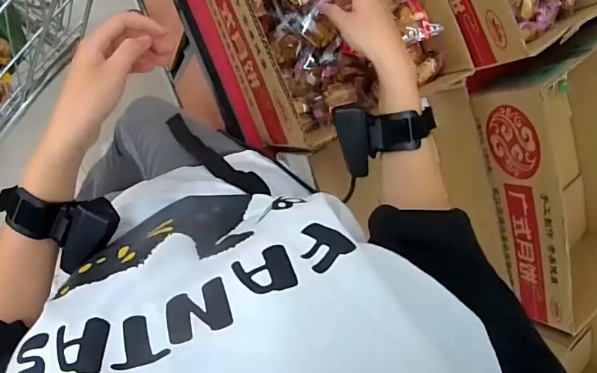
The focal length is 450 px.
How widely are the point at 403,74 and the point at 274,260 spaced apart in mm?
243

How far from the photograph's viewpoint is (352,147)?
1.463 ft

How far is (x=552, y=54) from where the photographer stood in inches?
23.06

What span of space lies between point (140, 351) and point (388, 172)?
0.963 ft

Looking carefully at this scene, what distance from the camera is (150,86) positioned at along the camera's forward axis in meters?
1.257

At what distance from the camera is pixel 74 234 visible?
0.329 m

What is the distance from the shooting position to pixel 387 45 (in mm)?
414

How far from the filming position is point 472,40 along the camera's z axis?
548mm

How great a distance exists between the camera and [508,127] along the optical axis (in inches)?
22.60

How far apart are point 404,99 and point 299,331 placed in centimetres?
26.4

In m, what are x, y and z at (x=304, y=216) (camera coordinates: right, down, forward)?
(0.004, 0.018, 0.279)

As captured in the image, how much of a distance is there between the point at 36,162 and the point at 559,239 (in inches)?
24.50

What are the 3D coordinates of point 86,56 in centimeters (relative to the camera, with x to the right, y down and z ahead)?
(-16.1, -9.8, 30.8)

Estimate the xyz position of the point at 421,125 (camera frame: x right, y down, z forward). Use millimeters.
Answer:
(117, -53, 411)

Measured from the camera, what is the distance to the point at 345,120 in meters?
0.439

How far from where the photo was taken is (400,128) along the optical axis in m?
0.416

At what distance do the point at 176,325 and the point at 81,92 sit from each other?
0.193 metres
